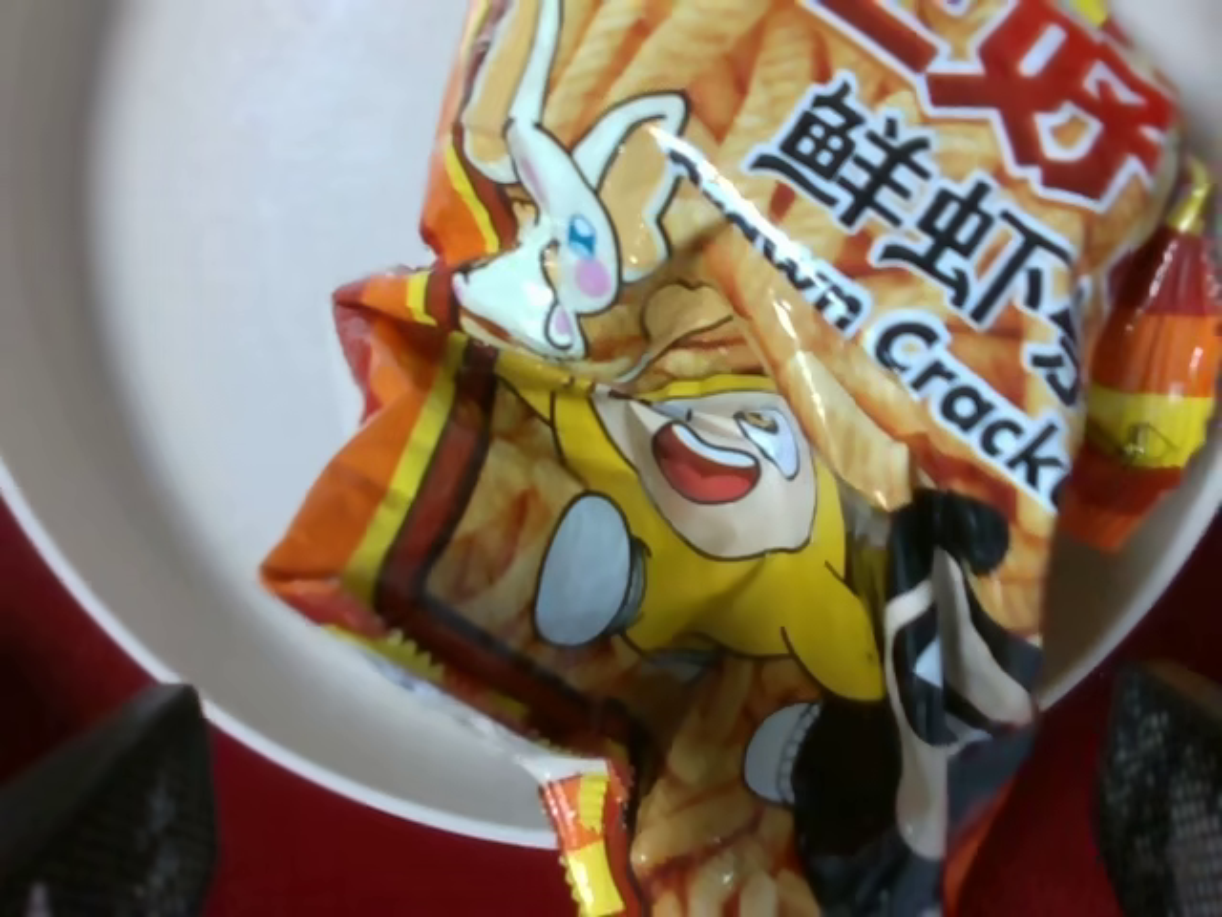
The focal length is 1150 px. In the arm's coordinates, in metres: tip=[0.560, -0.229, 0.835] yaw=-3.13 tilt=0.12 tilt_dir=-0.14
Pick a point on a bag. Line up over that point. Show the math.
Bag: pixel (764, 480)
Where the gripper would land: (683, 532)
Offset right in the picture ≈ 0.012 m
Offset up in the picture ≈ 0.004 m
Picture right, in the arm's axes = (cos(yaw), sin(yaw)) = (cos(-3.13), sin(-3.13)) = (-1.000, -0.012)
Picture up, in the arm's axes = (-sin(yaw), cos(yaw)) = (0.012, -1.000)
Move = offset right * picture right + offset up * picture up = 0.012 * (-1.000, -0.012) + 0.004 * (0.012, -1.000) = (-0.012, -0.004) m
New position = tip + move = (0.560, -0.229) + (-0.012, -0.004) = (0.548, -0.233) m
Length of the move = sqrt((-0.012)^2 + (-0.004)^2) = 0.013 m
Lined up already (within 0.02 m)? 0.013 < 0.02, so yes
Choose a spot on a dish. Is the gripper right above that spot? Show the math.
Dish: pixel (231, 287)
Where the gripper would land: (683, 532)
Offset right in the picture ≈ -0.086 m
Offset up in the picture ≈ 0.026 m
Picture right, in the arm's axes = (cos(yaw), sin(yaw)) = (cos(-3.13), sin(-3.13)) = (-1.000, -0.012)
Picture up, in the arm's axes = (-sin(yaw), cos(yaw)) = (0.012, -1.000)
Move = offset right * picture right + offset up * picture up = -0.086 * (-1.000, -0.012) + 0.026 * (0.012, -1.000) = (0.086, -0.025) m
New position = tip + move = (0.560, -0.229) + (0.086, -0.025) = (0.646, -0.254) m
Length of the move = sqrt(0.086^2 + (-0.025)^2) = 0.090 m
Lined up (within 0.02 m)? 0.090 >= 0.02, so no
